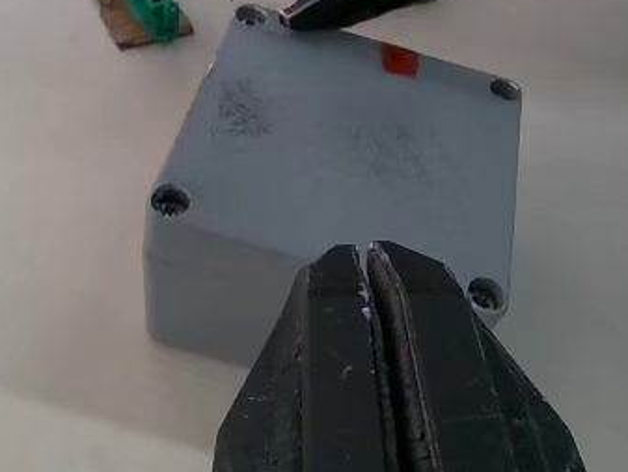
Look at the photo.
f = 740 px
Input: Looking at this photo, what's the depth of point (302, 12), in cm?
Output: The camera is 16.0 centimetres from point (302, 12).
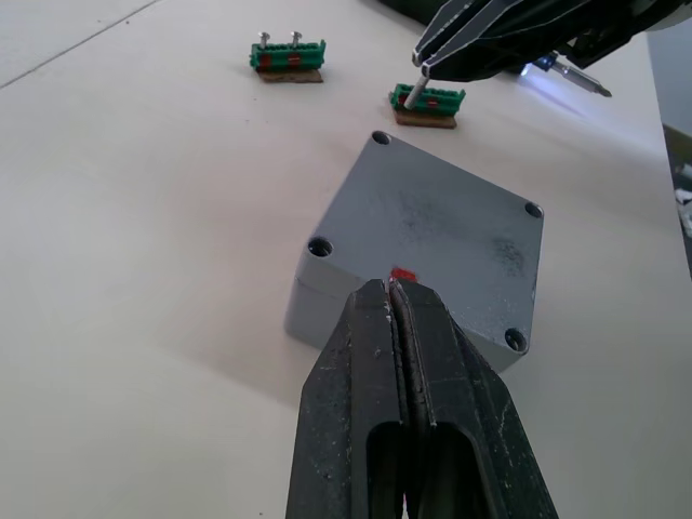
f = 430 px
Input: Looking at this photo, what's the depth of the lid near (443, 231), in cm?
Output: The camera is 13.8 centimetres from the lid near (443, 231).
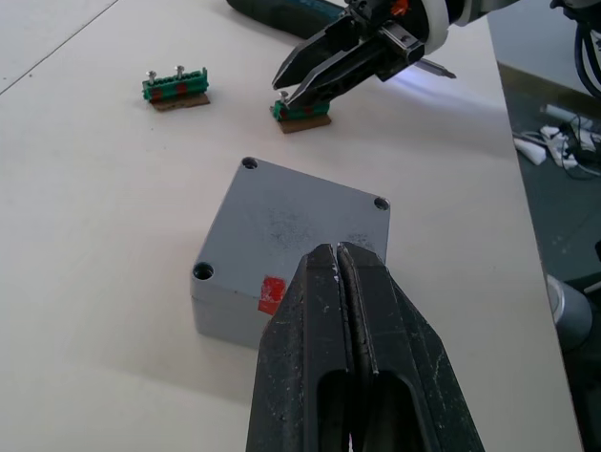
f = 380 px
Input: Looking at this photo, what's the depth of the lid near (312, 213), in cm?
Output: The camera is 15.5 centimetres from the lid near (312, 213).
